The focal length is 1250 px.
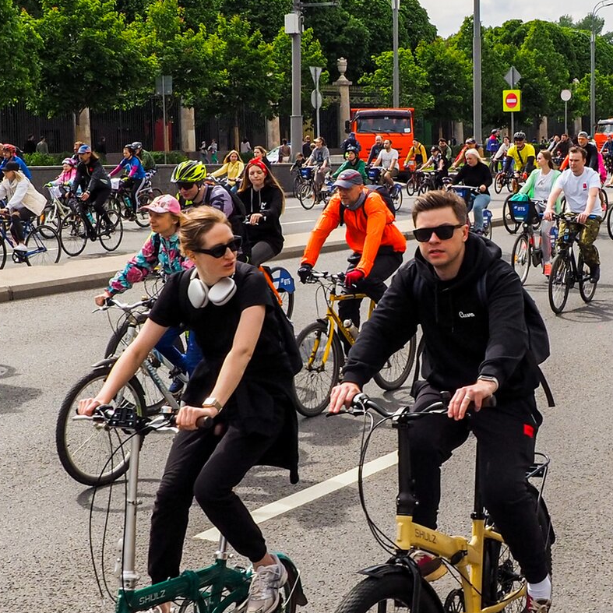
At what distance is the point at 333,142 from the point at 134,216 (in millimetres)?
47025

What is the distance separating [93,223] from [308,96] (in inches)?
1740

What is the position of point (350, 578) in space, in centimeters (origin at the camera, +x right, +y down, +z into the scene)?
(18, 113, 514)

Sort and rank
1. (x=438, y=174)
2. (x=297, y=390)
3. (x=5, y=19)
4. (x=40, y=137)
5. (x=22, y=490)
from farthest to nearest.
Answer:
(x=40, y=137) > (x=5, y=19) > (x=438, y=174) > (x=297, y=390) > (x=22, y=490)

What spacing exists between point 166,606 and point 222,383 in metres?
0.72

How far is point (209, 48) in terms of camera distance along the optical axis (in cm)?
5141

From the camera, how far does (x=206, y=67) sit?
2024 inches

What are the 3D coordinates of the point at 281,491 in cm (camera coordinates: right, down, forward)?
(-13, 96, 648)

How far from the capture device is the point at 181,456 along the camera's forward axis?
13.4 ft

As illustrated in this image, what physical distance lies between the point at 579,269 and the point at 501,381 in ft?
33.3

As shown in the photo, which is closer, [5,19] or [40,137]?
[5,19]

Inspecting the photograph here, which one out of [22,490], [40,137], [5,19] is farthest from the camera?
[40,137]

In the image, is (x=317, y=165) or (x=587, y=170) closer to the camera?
(x=587, y=170)

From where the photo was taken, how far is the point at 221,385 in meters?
4.00

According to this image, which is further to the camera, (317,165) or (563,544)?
(317,165)

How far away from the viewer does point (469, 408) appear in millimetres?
3717

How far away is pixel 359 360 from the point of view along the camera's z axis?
158 inches

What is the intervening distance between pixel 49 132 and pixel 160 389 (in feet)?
151

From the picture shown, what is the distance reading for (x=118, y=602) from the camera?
366cm

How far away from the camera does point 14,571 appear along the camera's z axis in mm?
5336

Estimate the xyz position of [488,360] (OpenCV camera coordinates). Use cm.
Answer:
(56, 16, 382)

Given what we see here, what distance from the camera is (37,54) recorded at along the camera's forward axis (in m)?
41.9

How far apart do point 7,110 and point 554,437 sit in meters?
42.4
